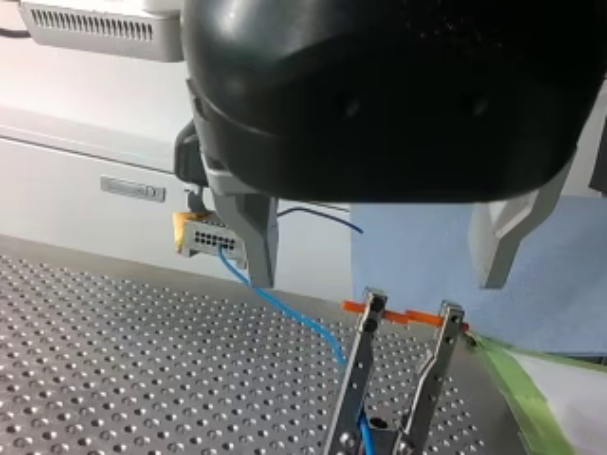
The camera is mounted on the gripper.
Operator: I'm trying to tell which is farther from the camera, point (397, 217) or the clip located at (357, 370).
1: the clip located at (357, 370) 2: point (397, 217)
Robot: 2: point (397, 217)
Operator: What's the distance between the clip located at (357, 370) and point (120, 372)?
1: 298mm 2: 44mm 3: 83mm 4: 157mm
Robot: 1: 298mm
Operator: Looking at this photo, what's the depth of point (363, 433)?
1: 176mm 2: 337mm
Robot: 1: 176mm
